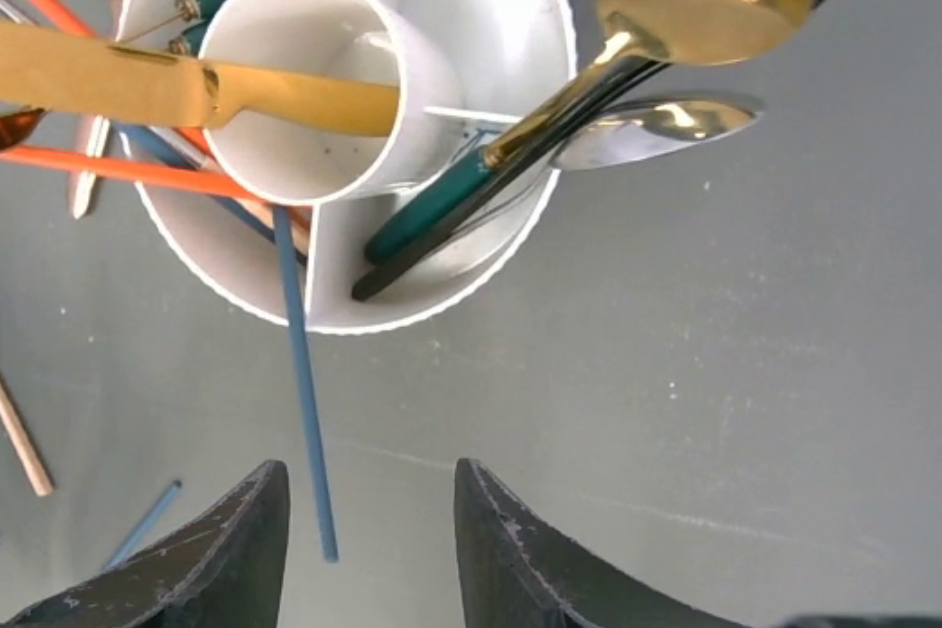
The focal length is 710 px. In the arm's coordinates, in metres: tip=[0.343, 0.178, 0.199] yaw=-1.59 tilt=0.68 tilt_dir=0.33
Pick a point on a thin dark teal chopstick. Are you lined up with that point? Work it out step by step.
Thin dark teal chopstick: at (289, 273)
Spot straight below the gripper: (483, 331)
Error right in the image ≈ -0.056 m
Error up in the image ≈ 0.033 m
Image right, in the arm's axes = (cos(yaw), sin(yaw)) = (cos(-1.59), sin(-1.59)) = (-0.019, -1.000)
Image up, in the arm's axes = (-sin(yaw), cos(yaw)) = (1.000, -0.019)
Move = error right × image right + error up × image up = -0.056 × (-0.019, -1.000) + 0.033 × (1.000, -0.019) = (0.034, 0.055) m
Target = tip + move = (0.343, 0.178) + (0.034, 0.055) = (0.377, 0.233) m
Length of the move = √(0.034² + 0.055²) = 0.065 m
Lined up (within 0.02 m)? 0.065 ≥ 0.02, so no
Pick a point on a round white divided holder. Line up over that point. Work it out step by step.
Round white divided holder: at (486, 0)
Spot straight below the gripper: (483, 331)
Error right in the image ≈ 0.002 m
Error up in the image ≈ 0.129 m
Image right, in the arm's axes = (cos(yaw), sin(yaw)) = (cos(-1.59), sin(-1.59)) = (-0.019, -1.000)
Image up, in the arm's axes = (-sin(yaw), cos(yaw)) = (1.000, -0.019)
Move = error right × image right + error up × image up = 0.002 × (-0.019, -1.000) + 0.129 × (1.000, -0.019) = (0.129, -0.004) m
Target = tip + move = (0.343, 0.178) + (0.129, -0.004) = (0.472, 0.174) m
Length of the move = √(0.129² + (-0.004)²) = 0.129 m
Already lined up (within 0.02 m)? 0.129 ≥ 0.02, so no
